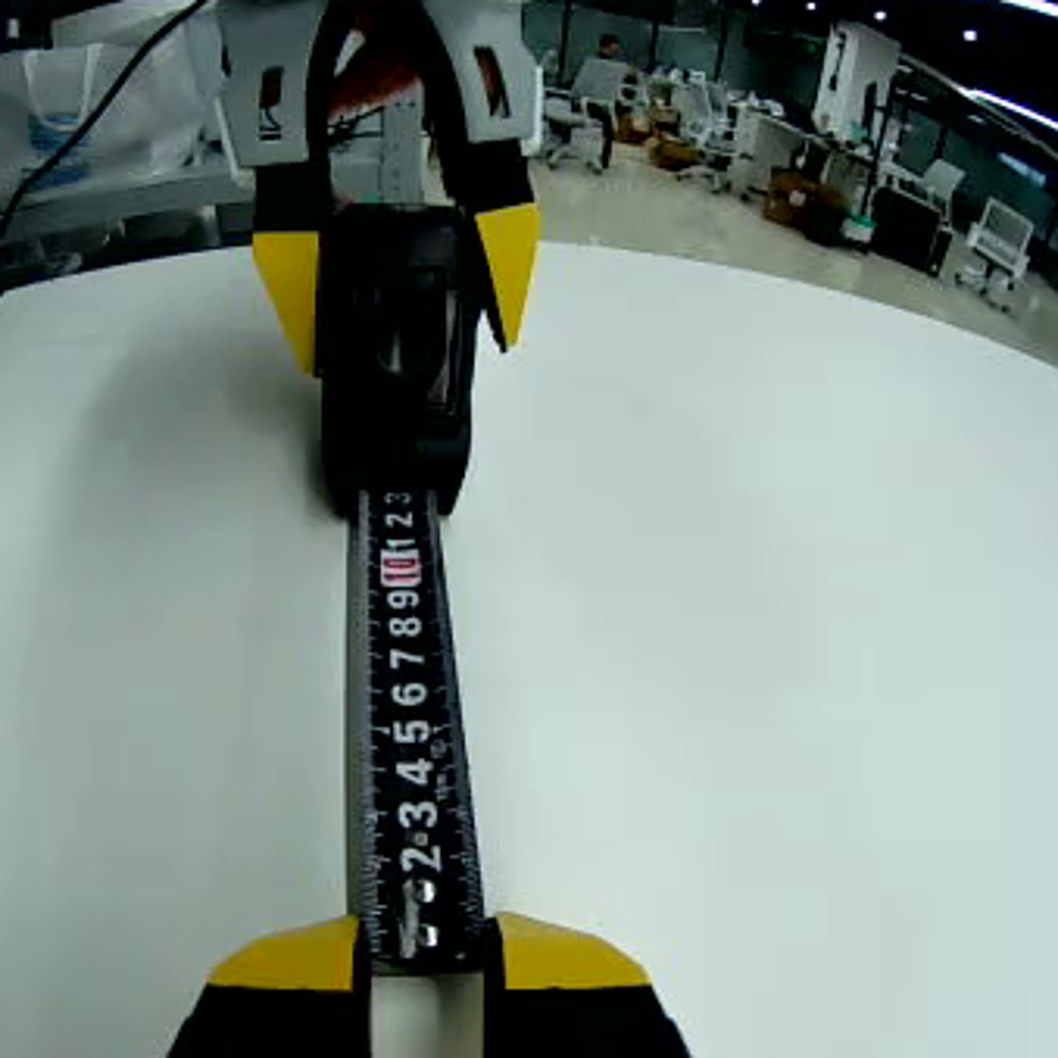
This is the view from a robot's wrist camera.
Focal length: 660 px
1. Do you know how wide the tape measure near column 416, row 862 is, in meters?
0.024
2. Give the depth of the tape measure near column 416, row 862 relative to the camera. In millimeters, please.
127
